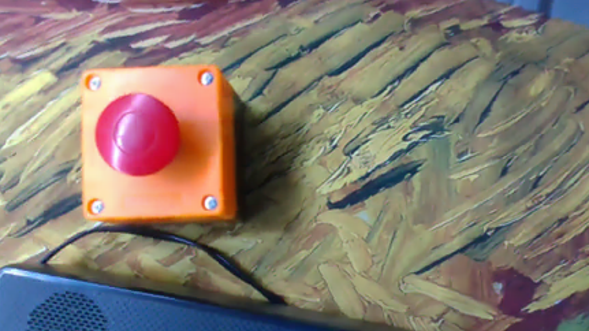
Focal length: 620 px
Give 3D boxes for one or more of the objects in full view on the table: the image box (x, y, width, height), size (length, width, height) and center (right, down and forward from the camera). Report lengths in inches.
1. orange emergency stop button: [82, 66, 156, 157], [3.0, 3.0, 3.4], [-2.7, -0.3, 13.5] in

